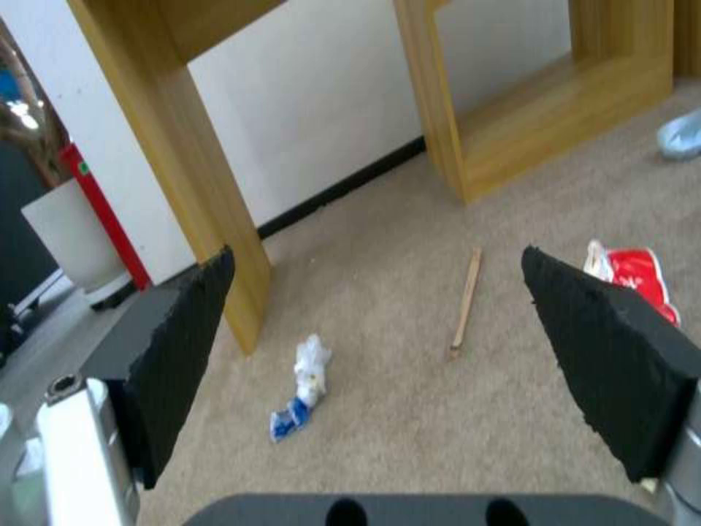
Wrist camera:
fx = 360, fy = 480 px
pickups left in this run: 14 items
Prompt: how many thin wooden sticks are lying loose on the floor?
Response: There's one loose wooden stick on the floor.

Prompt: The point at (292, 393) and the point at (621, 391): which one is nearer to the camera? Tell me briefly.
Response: The point at (621, 391), by the look of it.

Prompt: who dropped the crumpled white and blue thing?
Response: Can't tell from the photo.

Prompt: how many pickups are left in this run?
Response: 14 items

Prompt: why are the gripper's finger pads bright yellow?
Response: They aren't yellow, the finger pads are black.

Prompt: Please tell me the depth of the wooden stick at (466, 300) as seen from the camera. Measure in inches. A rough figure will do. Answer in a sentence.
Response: The depth is 29 inches.

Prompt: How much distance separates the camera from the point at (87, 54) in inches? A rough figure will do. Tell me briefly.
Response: Looks like 50 inches.

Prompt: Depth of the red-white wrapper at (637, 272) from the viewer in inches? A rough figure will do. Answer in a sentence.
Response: The red-white wrapper at (637, 272) sits about 22 inches away.

